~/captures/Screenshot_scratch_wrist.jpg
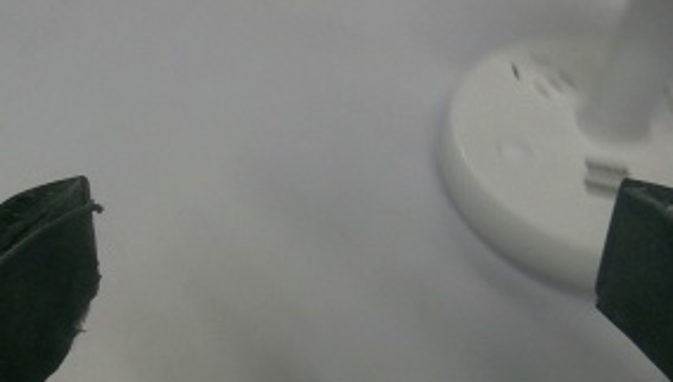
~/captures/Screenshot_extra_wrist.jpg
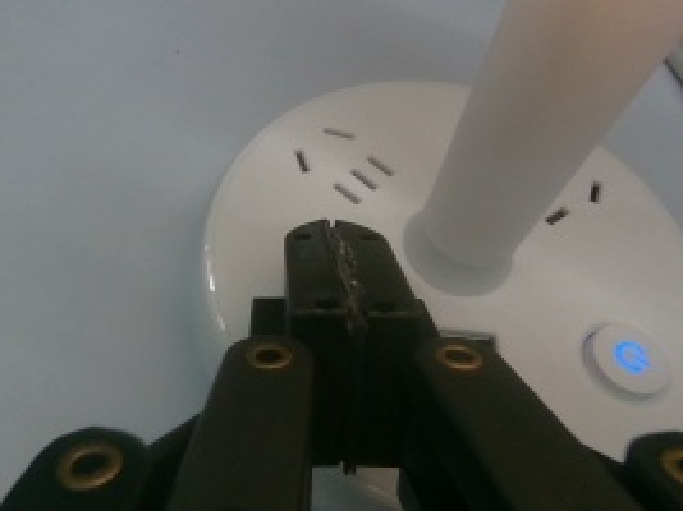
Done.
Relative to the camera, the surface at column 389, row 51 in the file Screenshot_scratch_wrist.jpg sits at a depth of 275 mm.
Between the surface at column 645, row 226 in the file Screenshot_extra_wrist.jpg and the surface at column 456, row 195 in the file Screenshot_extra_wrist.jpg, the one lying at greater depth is the surface at column 645, row 226 in the file Screenshot_extra_wrist.jpg.
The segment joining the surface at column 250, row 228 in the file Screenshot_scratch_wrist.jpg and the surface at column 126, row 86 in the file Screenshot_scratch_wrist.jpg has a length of 121 mm.
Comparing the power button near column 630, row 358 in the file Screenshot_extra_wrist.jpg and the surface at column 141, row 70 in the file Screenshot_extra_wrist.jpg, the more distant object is the surface at column 141, row 70 in the file Screenshot_extra_wrist.jpg.
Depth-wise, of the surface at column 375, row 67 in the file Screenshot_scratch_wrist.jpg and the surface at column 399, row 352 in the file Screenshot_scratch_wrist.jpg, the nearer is the surface at column 399, row 352 in the file Screenshot_scratch_wrist.jpg.
